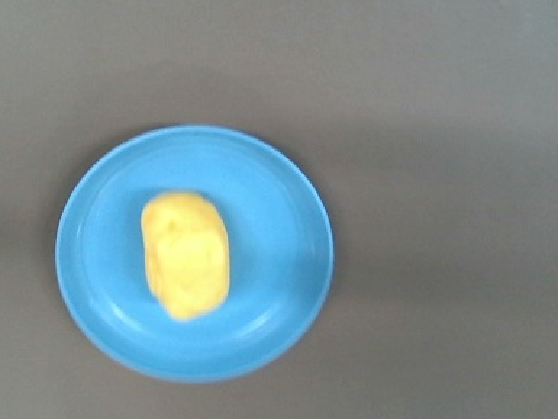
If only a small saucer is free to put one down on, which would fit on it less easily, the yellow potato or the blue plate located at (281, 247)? The blue plate.
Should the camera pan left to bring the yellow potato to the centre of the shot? Yes.
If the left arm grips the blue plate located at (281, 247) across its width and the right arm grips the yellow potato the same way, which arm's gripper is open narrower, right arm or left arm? Right arm.
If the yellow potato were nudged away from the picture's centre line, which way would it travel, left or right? Left.
